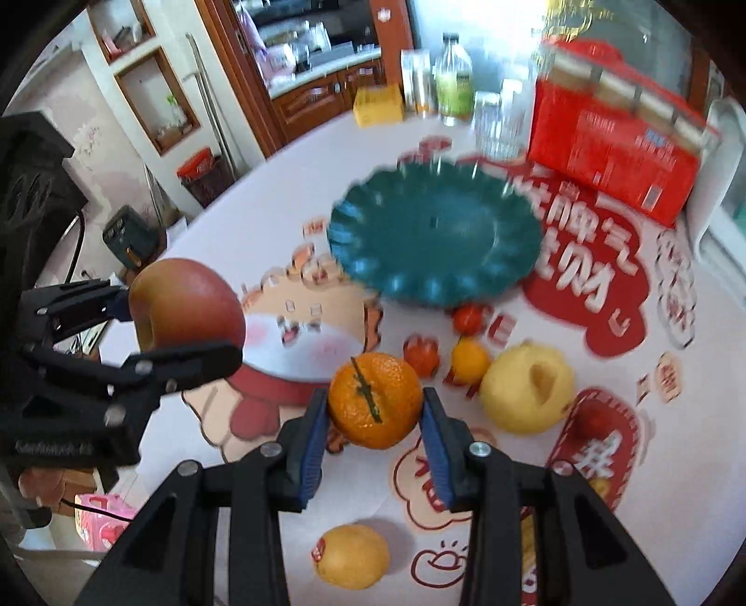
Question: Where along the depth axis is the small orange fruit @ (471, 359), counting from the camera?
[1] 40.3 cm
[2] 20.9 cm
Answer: 2

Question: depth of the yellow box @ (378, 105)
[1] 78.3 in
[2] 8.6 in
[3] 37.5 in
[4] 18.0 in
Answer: 4

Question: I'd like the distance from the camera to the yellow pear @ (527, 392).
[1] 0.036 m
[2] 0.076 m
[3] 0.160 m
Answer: 3

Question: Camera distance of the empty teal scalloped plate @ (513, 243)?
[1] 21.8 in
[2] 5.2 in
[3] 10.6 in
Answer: 3

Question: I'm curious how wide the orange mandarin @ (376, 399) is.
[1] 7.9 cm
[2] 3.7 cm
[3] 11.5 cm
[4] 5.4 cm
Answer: 2

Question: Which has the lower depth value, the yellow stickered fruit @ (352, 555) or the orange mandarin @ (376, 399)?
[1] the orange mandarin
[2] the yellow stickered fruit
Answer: 1

